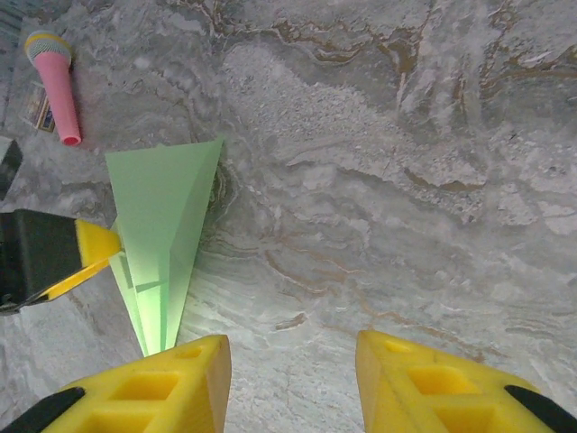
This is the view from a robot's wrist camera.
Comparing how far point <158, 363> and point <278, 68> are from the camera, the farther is point <278, 68>.
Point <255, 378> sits 23 cm from the camera.
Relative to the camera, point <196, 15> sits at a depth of 33 cm.
